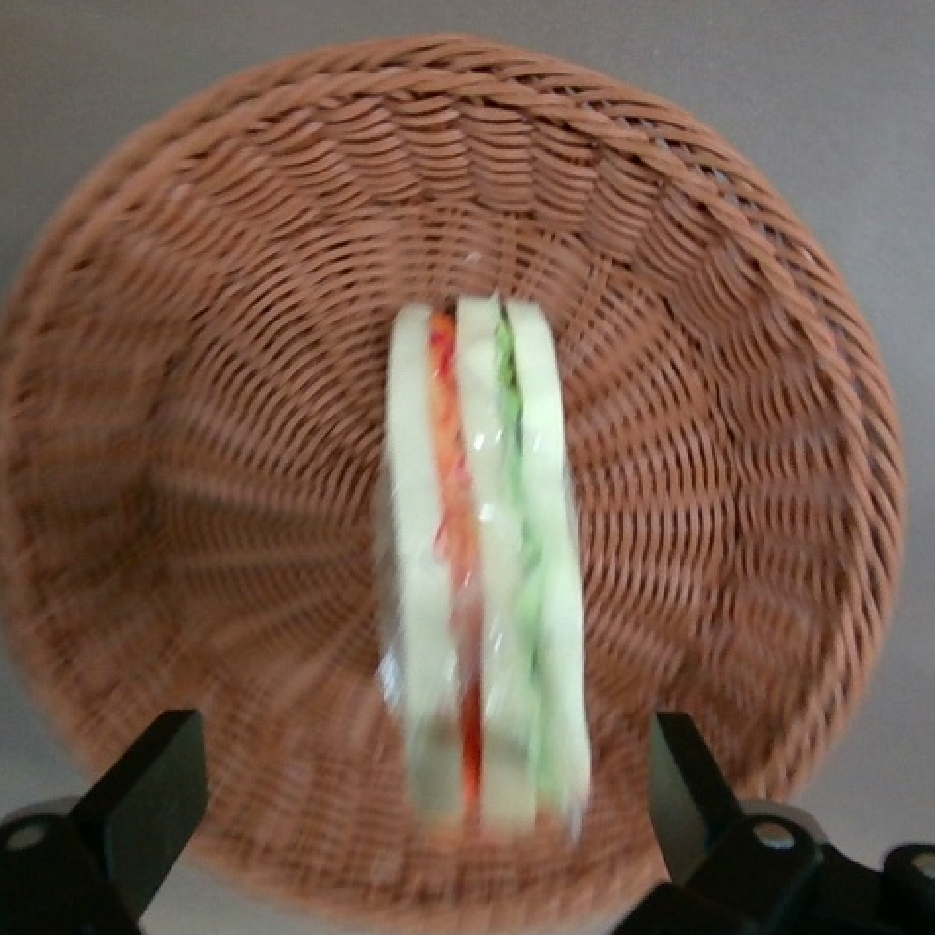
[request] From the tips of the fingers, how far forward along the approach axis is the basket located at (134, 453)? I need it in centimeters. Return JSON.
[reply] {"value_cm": 12.9}
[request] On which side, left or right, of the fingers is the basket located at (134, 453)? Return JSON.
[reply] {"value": "left"}
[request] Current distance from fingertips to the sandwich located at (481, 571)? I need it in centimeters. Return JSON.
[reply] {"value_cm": 4.2}
